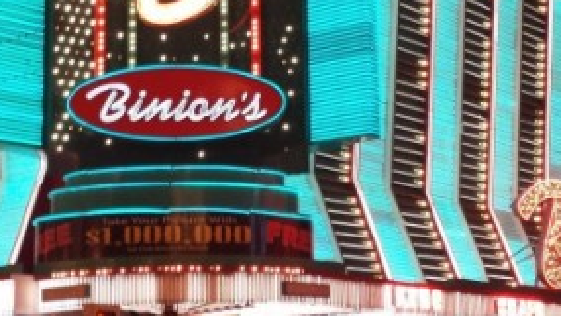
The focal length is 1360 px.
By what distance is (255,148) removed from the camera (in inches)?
1279

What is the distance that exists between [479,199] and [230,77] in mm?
11683

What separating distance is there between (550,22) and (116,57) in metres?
16.1

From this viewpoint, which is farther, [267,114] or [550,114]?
[550,114]

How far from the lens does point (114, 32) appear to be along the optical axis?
33568 mm

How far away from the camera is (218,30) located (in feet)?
110

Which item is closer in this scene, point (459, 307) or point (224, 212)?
point (224, 212)

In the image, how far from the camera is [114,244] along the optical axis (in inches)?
1170

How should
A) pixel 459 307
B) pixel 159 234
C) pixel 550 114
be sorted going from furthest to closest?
pixel 550 114, pixel 459 307, pixel 159 234

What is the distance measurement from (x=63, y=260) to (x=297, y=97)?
713 cm

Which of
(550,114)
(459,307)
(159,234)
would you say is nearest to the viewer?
(159,234)

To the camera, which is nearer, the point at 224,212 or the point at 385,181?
the point at 224,212

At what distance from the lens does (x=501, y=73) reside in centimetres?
4097

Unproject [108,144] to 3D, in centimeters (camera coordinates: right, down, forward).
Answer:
(-407, -33, 3211)

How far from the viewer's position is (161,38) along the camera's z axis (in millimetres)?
33489

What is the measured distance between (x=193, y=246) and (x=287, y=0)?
24.5 feet

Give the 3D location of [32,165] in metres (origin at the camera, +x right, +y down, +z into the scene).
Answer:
(-6.10, 0.19, 33.21)

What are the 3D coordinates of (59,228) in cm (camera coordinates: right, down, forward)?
(-494, 158, 3035)

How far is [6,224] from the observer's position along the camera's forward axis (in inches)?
1273

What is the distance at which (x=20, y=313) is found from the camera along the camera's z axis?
101 feet

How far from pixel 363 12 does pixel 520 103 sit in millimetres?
10603

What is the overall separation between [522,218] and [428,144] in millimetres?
3667

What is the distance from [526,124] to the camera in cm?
4212
